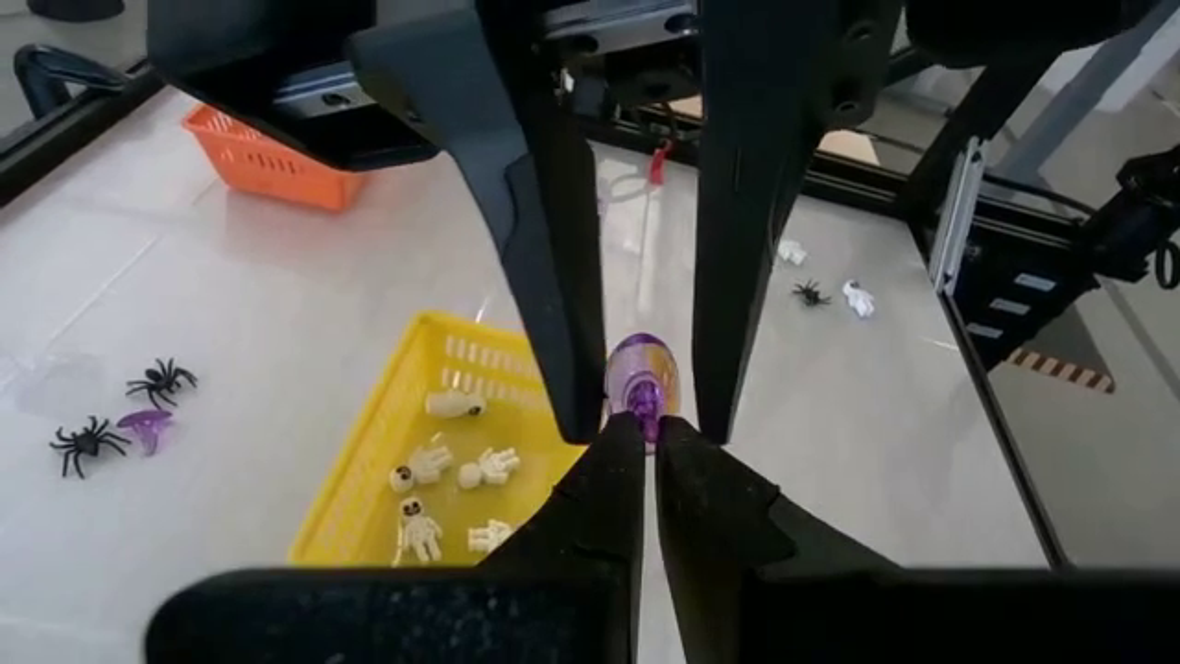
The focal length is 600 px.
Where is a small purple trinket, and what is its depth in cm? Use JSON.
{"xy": [642, 377], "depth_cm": 11.5}
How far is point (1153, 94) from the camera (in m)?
2.17
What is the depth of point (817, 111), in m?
0.11
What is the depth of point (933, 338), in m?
0.51
